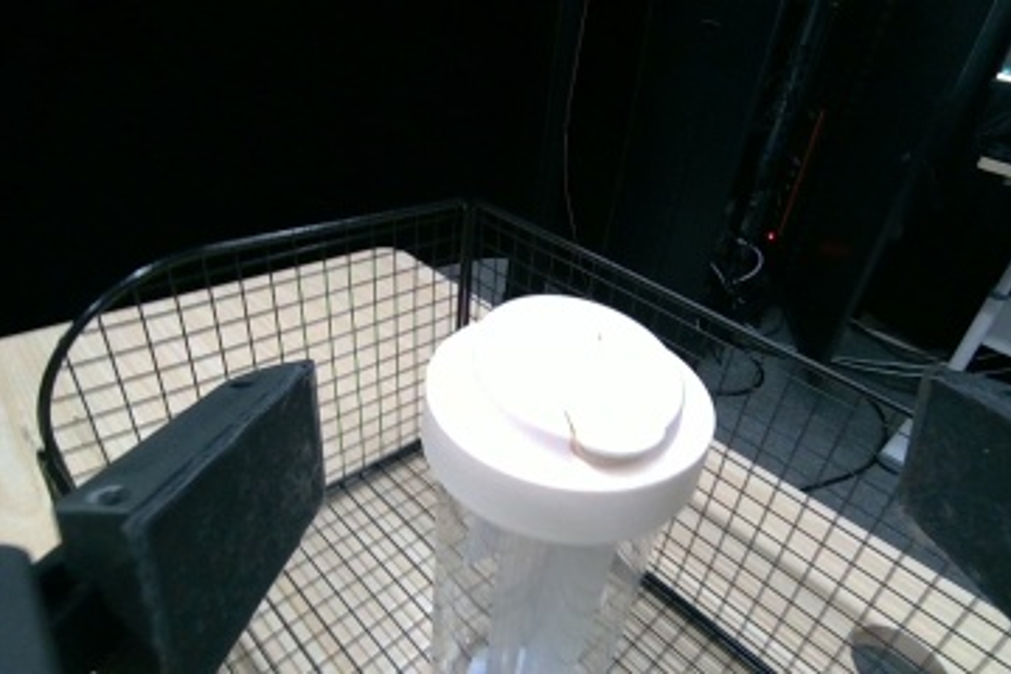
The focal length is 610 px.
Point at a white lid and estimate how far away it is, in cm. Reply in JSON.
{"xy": [568, 414], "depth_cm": 15.2}
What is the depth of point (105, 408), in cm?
38.9
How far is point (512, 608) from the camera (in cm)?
17.9
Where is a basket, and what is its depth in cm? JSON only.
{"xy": [796, 582], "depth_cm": 34.9}
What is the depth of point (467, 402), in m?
0.162
